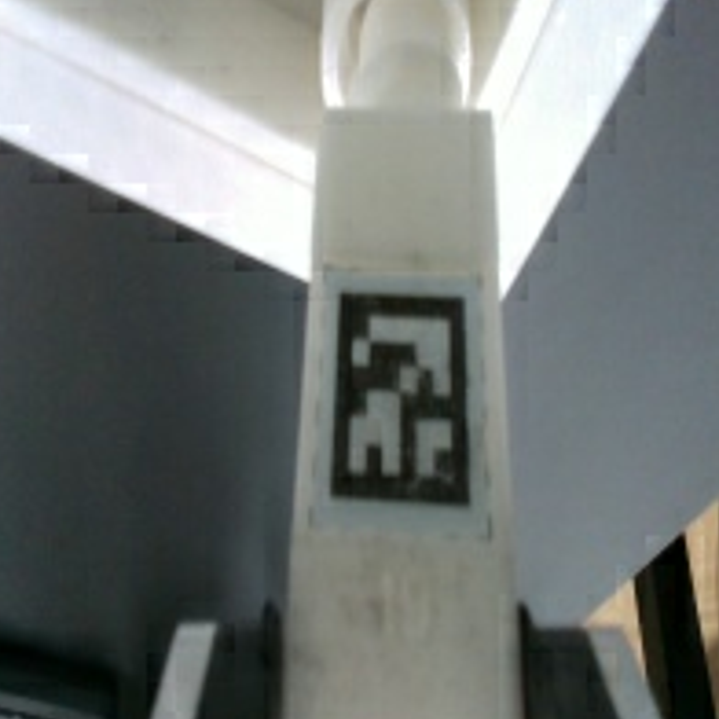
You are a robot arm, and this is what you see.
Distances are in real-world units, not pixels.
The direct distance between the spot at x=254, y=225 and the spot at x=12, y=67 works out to 5.9 centimetres.
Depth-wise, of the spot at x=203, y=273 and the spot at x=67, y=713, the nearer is the spot at x=203, y=273.
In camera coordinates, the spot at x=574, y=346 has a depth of 22.0 centimetres.
